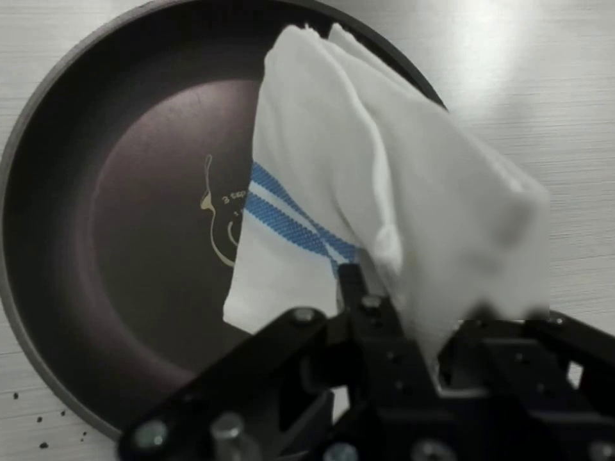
Is the distance from the camera to the spot at x=391, y=387 greater than the distance to the spot at x=11, y=257?
Nope
Which one is farther, camera-wise: the spot at x=466, y=312 or the spot at x=418, y=394?
The spot at x=466, y=312
I'd like the distance from the camera to the spot at x=392, y=212. No need to be exact.
146 mm
Camera distance of the spot at x=62, y=282? No need to be exact.
324 mm
depth of the spot at x=602, y=148
No need to be exact.
420 mm
Compute the norm of the vector from the spot at x=62, y=282 to the spot at x=392, y=212. No need to be exact.
268 mm
